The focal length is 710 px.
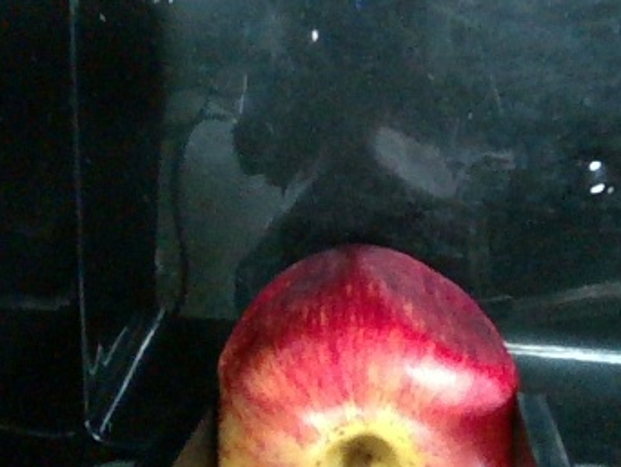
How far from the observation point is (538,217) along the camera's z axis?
0.669 feet

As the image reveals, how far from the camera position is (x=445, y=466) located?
0.469 feet

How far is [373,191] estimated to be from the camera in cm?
20.7

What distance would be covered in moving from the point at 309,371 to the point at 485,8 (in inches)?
4.22

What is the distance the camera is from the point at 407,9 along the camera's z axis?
18.5 cm

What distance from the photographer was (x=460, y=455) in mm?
142

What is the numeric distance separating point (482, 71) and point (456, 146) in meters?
0.02

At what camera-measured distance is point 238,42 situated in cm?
19.3

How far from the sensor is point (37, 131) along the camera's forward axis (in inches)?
7.54

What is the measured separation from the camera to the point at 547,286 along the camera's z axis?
8.37 inches

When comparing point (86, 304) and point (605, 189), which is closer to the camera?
point (605, 189)

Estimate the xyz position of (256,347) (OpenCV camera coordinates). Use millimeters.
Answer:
(-10, 23, 149)

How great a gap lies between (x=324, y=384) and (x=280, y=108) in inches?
3.46

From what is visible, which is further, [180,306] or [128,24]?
[180,306]

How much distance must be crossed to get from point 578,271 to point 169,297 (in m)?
0.13

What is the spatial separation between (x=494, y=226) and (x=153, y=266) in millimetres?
104

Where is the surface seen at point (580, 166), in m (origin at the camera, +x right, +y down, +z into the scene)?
(0.079, -0.019, 0.196)

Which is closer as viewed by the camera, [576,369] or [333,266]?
[333,266]

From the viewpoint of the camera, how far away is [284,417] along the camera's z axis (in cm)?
14.3

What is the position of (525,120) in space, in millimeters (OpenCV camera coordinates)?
(61, -32, 193)

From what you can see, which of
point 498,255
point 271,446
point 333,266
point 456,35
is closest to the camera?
point 271,446

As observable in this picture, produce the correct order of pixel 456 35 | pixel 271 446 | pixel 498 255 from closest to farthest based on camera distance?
1. pixel 271 446
2. pixel 456 35
3. pixel 498 255
